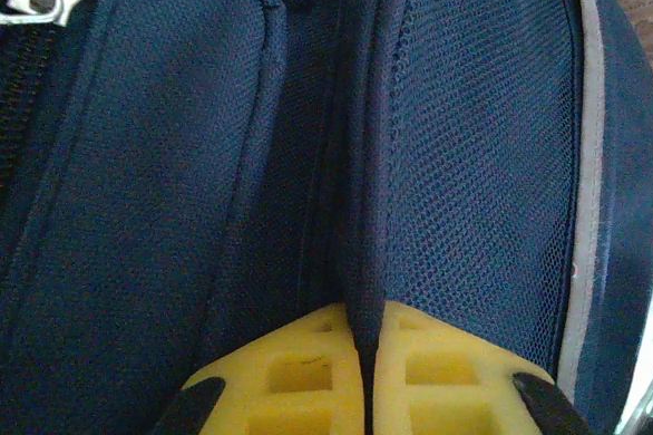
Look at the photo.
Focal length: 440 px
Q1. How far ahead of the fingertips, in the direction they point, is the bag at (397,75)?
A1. ~0.02m

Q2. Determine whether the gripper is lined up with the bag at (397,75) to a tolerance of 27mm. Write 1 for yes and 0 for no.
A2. 0

